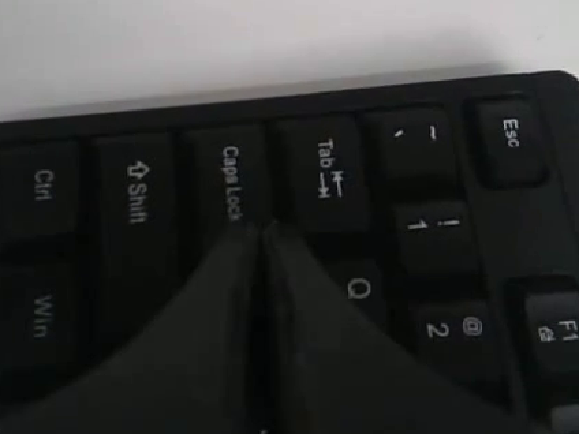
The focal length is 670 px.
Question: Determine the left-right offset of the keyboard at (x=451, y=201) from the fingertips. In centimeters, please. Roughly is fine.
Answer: right by 4 centimetres

